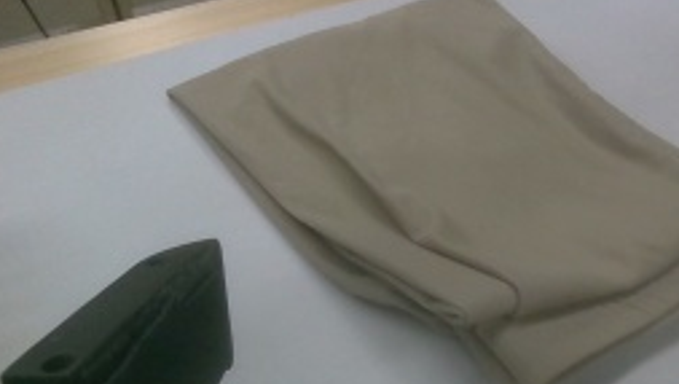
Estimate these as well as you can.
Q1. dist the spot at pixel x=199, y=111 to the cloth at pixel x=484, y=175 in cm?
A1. 14.2cm

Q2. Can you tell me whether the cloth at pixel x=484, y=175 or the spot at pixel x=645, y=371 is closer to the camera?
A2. the spot at pixel x=645, y=371

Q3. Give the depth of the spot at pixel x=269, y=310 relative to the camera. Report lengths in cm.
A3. 21.1cm

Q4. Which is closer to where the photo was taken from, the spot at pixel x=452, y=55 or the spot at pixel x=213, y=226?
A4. the spot at pixel x=213, y=226

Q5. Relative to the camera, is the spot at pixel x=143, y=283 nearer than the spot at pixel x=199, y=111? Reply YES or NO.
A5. YES

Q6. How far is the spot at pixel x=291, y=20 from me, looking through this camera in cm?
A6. 38.5cm

